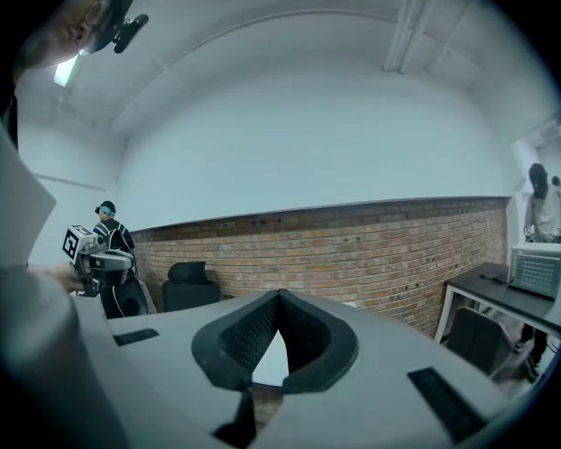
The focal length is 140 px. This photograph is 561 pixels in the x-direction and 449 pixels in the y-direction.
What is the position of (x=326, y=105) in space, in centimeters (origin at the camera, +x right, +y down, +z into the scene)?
(34.2, -86.7, 78.6)

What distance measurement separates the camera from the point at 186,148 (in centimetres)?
100.0

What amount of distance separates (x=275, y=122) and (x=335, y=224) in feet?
2.76

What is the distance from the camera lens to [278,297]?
0.10 metres

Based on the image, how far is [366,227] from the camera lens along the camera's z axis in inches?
33.40

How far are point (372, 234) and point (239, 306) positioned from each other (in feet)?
3.32

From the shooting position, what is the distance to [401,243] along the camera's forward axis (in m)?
0.79

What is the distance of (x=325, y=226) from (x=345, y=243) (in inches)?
7.27

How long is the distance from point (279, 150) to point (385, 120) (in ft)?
2.72

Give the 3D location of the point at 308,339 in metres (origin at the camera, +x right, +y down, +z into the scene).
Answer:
(0.016, 0.064, 0.063)

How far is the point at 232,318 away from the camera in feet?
0.19

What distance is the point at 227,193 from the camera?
893 mm

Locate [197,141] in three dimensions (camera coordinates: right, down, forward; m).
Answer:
(-0.720, -0.733, 0.977)

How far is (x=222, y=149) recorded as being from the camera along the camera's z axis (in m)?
0.92

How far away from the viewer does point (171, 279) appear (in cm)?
86.9

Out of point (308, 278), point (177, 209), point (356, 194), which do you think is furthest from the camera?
point (177, 209)

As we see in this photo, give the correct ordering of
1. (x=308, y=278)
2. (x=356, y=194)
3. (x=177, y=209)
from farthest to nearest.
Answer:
1. (x=177, y=209)
2. (x=308, y=278)
3. (x=356, y=194)

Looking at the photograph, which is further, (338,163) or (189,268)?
(189,268)

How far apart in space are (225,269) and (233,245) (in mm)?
213

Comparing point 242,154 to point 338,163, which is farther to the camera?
point 242,154

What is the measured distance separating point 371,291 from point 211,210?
1286mm

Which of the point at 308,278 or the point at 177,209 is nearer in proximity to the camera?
the point at 308,278

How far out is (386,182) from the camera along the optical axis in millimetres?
704
